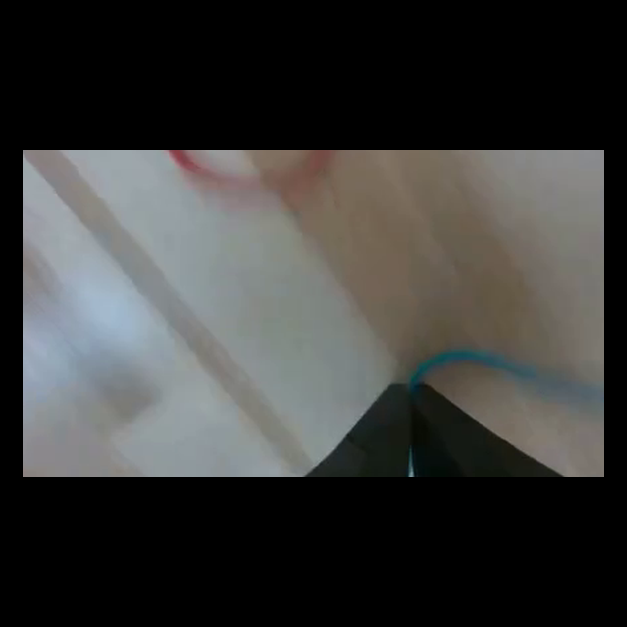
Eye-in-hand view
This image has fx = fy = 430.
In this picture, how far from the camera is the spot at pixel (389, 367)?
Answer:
Roughly 10.8 cm
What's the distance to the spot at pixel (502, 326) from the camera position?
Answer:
Roughly 9.9 cm
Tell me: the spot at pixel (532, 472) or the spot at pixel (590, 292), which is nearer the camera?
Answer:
The spot at pixel (532, 472)
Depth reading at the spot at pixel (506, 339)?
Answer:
Roughly 10.0 cm
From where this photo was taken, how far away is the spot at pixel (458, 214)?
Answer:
Roughly 9.4 cm
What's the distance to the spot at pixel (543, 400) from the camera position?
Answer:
Roughly 10.2 cm
